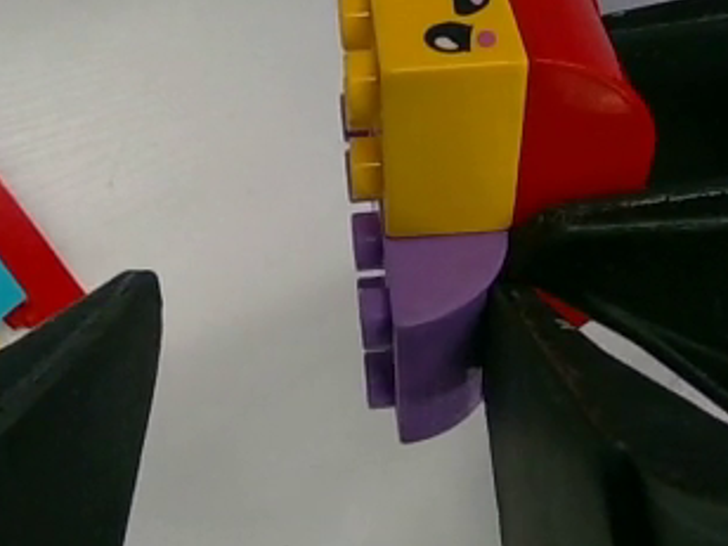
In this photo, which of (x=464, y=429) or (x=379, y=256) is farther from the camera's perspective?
(x=464, y=429)

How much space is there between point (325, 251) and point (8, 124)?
0.176 metres

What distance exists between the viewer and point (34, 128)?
1.264 ft

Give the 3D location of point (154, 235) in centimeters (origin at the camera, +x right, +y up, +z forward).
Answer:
(-9.6, 1.8, 42.2)

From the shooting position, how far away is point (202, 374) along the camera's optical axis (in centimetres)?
43.4

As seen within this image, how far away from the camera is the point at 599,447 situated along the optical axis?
0.082 metres

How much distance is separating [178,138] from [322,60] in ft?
0.347

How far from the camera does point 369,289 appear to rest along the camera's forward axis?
0.141 metres

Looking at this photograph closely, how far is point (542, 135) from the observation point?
124 mm

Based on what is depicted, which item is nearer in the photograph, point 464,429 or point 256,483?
point 256,483

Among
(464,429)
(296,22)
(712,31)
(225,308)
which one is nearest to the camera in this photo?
(712,31)

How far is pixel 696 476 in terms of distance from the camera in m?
0.073

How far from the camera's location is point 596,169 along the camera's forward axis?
13.0 centimetres

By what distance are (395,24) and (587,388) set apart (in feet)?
0.178

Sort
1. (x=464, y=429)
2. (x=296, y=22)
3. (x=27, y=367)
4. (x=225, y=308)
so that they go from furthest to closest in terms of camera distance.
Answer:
(x=464, y=429)
(x=296, y=22)
(x=225, y=308)
(x=27, y=367)

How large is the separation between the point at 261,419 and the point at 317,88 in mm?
176

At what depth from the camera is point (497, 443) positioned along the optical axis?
0.133 metres

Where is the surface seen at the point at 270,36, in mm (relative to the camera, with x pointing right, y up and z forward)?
(-49, 124, 475)

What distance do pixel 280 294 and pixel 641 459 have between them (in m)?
0.394

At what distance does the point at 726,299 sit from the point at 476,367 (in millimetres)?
40

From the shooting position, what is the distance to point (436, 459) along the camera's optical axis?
0.534 metres

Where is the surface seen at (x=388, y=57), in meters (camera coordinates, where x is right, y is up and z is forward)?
(0.003, 0.028, 0.117)

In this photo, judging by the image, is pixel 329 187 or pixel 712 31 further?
pixel 329 187
